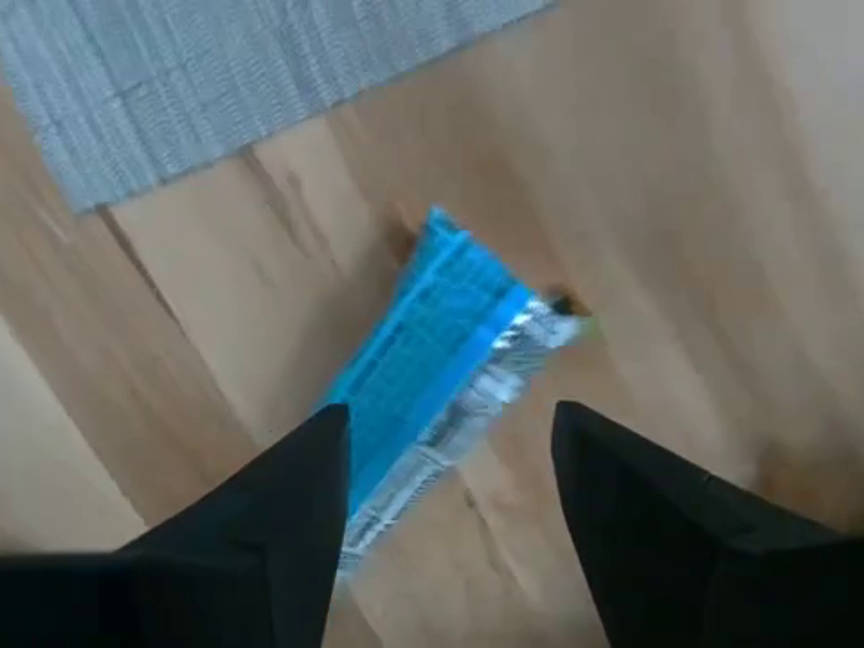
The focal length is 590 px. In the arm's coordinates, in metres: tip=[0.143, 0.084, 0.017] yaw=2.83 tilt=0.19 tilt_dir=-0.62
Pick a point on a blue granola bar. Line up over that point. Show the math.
Blue granola bar: at (440, 360)
Going straight down, the gripper lands at: (458, 403)
Error right in the image ≈ -0.004 m
Error up in the image ≈ 0.009 m
Image right, in the arm's axes = (cos(yaw), sin(yaw)) = (cos(2.83), sin(2.83)) = (-0.952, 0.307)
Image up, in the arm's axes = (-sin(yaw), cos(yaw)) = (-0.307, -0.952)
Move = error right · image right + error up · image up = -0.004 · (-0.952, 0.307) + 0.009 · (-0.307, -0.952) = (0.001, -0.010) m
Goal = tip + move = (0.143, 0.084) + (0.001, -0.010) = (0.144, 0.074) m
Length of the move = √(0.001² + (-0.010)²) = 0.010 m
Lined up to begin with (within 0.02 m)? 0.010 < 0.02, so yes
